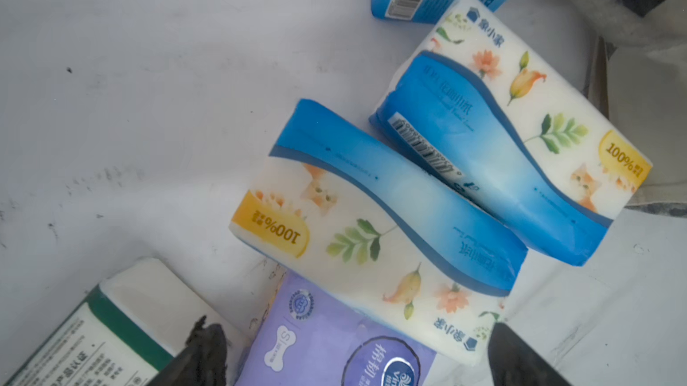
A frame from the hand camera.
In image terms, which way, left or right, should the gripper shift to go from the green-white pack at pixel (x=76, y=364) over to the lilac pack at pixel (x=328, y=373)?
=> right
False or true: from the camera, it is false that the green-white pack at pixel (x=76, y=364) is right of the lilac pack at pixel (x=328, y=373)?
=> true
